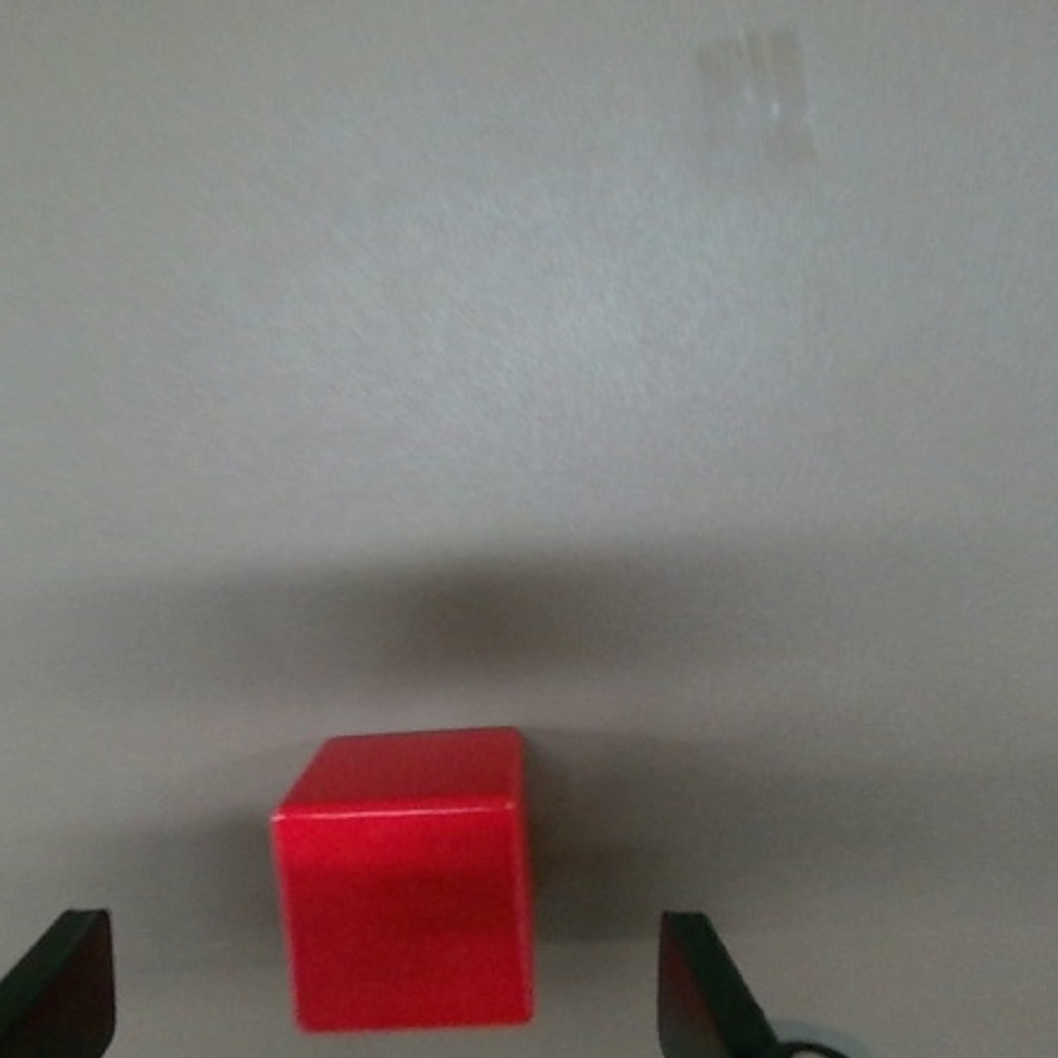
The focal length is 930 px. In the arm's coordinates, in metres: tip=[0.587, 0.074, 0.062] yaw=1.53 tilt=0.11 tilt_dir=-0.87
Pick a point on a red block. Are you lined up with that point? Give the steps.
Red block: at (400, 829)
Going straight down, the gripper lands at: (397, 899)
Gap right in the picture ≈ 0.001 m
Gap up in the picture ≈ 0.014 m
Picture right, in the arm's axes = (cos(yaw), sin(yaw)) = (cos(1.53), sin(1.53)) = (0.041, 0.999)
Picture up, in the arm's axes = (-sin(yaw), cos(yaw)) = (-0.999, 0.041)
Move = gap right × picture right + gap up × picture up = 0.001 × (0.041, 0.999) + 0.014 × (-0.999, 0.041) = (-0.014, 0.002) m
Target = tip + move = (0.587, 0.074) + (-0.014, 0.002) = (0.573, 0.076) m
Distance to move = √((-0.014)² + 0.002²) = 0.014 m
Lined up (within 0.02 m)? 0.014 < 0.02, so yes
